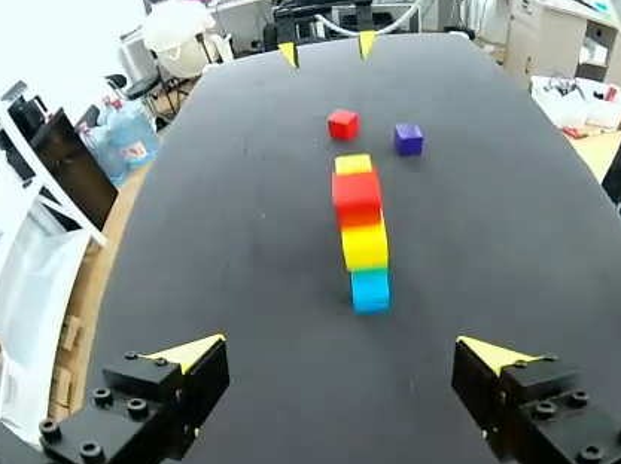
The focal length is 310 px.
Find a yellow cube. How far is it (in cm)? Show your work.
Position in the image: (362, 243)
Endpoints: (343, 249), (387, 241)
Span in pixels = √((387 − 343)² + (249 − 241)²) = 45 px
Actual span ≈ 3.1 cm
Distance = focal length × actual span ÷ span in pixels = 310 × 3.1 ÷ 45 = 21.4 cm
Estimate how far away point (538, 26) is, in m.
1.303
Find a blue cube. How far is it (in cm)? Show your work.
Position in the image: (370, 283)
Endpoints: (351, 292), (389, 289)
Span in pixels = √((389 − 351)² + (292 − 289)²) = 38 px
Actual span ≈ 3.1 cm
Distance = focal length × actual span ÷ span in pixels = 310 × 3.1 ÷ 38 = 25.3 cm
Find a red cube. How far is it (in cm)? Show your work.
Position in the image: (356, 191)
Endpoints: (354, 175), (359, 225)
Span in pixels = √((359 − 354)² + (225 − 175)²) = 50 px
Actual span ≈ 3.4 cm
Distance = focal length × actual span ÷ span in pixels = 310 × 3.4 ÷ 50 = 21.1 cm
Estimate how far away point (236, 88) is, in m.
0.590
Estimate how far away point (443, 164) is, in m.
0.380
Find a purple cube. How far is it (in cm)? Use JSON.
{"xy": [408, 139], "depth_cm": 37.3}
